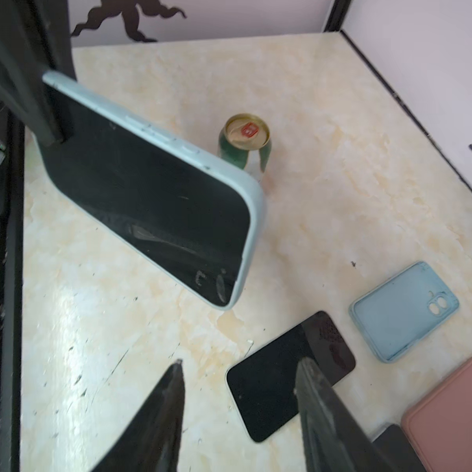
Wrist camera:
(1) Would the part of the pink case seen at column 456, row 436 survive a crop that discards the left half of the image?
Solution: Yes.
(2) A puck slides from the pink case seen at column 456, row 436 horizontally toward the right border of the image. Will it go over the image's central vertical line?
Solution: No.
(3) If this image were displayed mirrored, would the blue case seen at column 401, row 310 show up on the left or right half?
Solution: Left.
(4) When the blue case seen at column 401, row 310 is dragged toward the photo's centre, which side of it trails, right or left?
Solution: Right.
